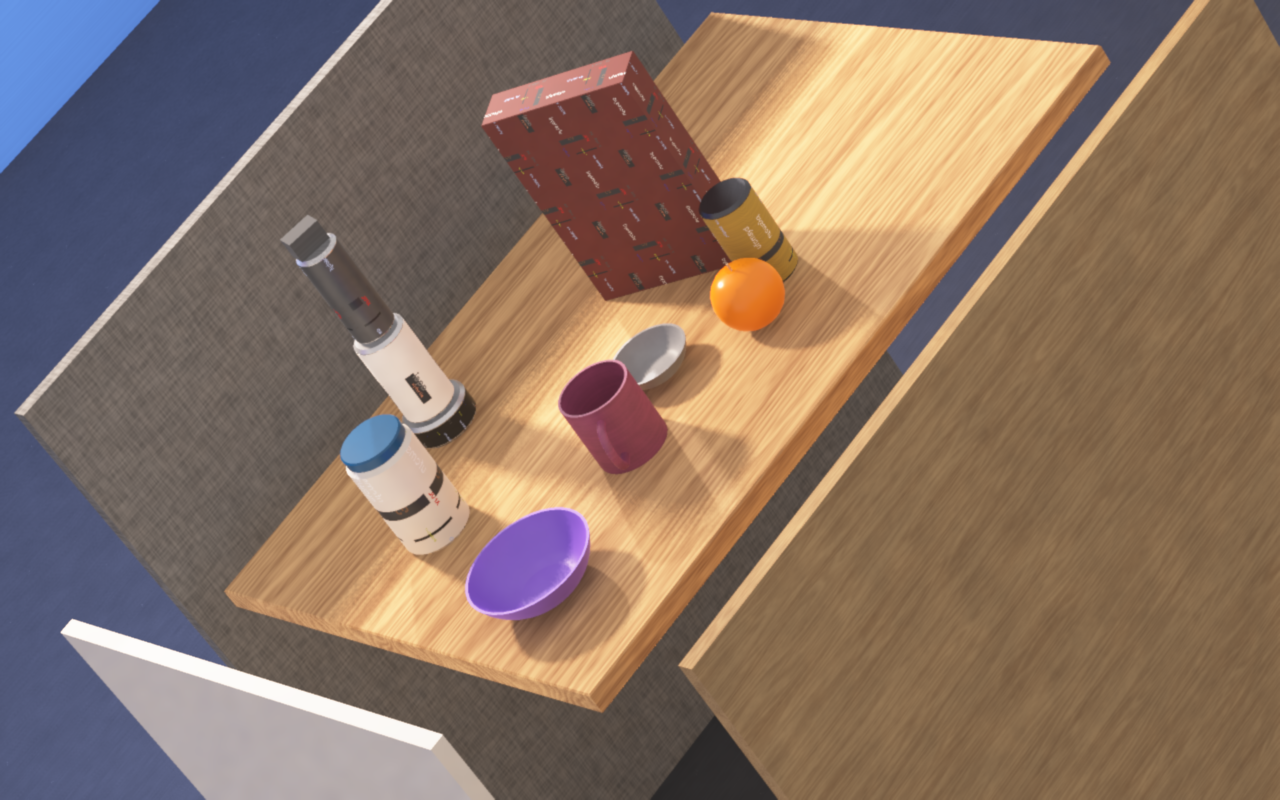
Can you estimate how wide the jar actually is? [m]
Answer: Approximately 0.08 metres.
How far into the scene is the block at 305,238, counting from the camera? [m]
Answer: Approximately 4.51 metres.
The jar, length end to end? [m]
Answer: Approximately 0.17 metres.
